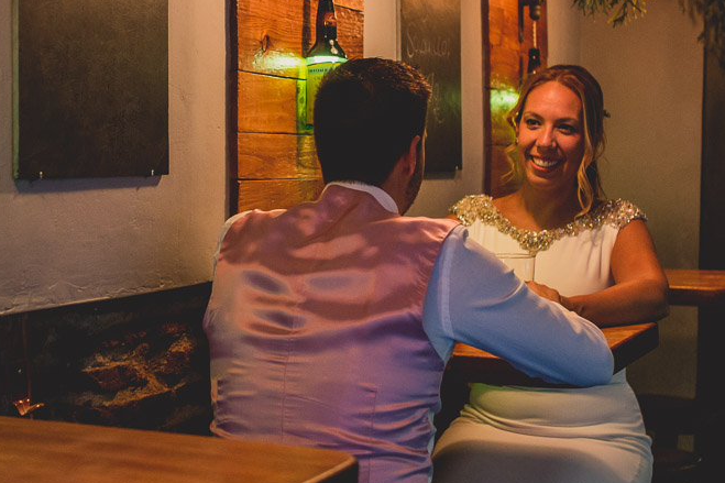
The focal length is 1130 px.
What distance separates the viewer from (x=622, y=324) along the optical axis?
9.61 ft

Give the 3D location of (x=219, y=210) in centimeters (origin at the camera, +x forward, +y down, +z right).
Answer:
(277, -8, -35)

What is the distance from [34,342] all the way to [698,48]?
399 cm

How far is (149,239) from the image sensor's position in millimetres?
2499

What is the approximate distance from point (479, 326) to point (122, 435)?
0.61m

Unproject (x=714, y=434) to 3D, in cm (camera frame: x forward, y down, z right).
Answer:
(472, 76, 138)

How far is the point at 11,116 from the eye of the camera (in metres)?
2.08

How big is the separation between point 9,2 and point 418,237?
902mm

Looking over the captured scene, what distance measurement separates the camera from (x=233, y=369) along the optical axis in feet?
6.21

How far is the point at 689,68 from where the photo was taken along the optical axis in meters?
5.34

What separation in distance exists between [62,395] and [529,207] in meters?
1.73

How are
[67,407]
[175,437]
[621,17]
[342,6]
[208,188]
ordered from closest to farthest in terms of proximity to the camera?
1. [175,437]
2. [67,407]
3. [208,188]
4. [342,6]
5. [621,17]

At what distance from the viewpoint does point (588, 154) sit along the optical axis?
3.37 m

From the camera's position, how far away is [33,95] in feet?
6.91

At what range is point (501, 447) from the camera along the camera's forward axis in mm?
2813

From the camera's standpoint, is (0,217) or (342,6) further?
(342,6)

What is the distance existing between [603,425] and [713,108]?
2.79 m

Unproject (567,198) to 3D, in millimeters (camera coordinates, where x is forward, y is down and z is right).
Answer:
(3440, -130, 600)

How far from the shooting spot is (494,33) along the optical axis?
4.42 meters

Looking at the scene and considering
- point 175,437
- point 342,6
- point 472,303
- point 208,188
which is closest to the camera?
point 175,437

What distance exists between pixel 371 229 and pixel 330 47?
1164mm

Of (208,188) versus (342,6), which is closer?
(208,188)

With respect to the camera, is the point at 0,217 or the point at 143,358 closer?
the point at 0,217
